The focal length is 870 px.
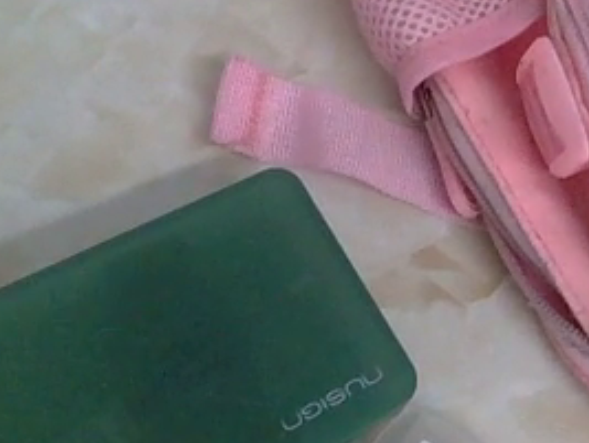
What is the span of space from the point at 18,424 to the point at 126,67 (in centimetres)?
10.9

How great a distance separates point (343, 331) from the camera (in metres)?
0.209

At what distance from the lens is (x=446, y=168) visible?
244 millimetres

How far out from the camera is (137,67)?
25.4cm

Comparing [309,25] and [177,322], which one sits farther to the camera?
[309,25]

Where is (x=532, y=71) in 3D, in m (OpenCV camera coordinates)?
(0.062, -0.039, 0.222)

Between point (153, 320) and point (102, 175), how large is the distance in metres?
0.054

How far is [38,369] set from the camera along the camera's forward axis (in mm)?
195

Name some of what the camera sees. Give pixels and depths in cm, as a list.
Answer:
- dark green pencil case (23, 413): 19.1 cm

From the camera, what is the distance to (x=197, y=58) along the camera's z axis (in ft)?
0.846

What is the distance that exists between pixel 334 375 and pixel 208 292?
0.036 meters

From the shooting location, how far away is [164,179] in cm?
24.2

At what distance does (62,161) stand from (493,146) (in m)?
0.117

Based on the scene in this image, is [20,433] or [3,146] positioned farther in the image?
[3,146]

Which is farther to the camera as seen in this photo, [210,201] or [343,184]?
[343,184]

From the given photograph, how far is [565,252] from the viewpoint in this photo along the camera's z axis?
0.227 meters

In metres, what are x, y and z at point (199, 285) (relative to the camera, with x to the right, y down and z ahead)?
(-0.022, 0.015, 0.209)

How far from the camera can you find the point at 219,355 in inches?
8.03
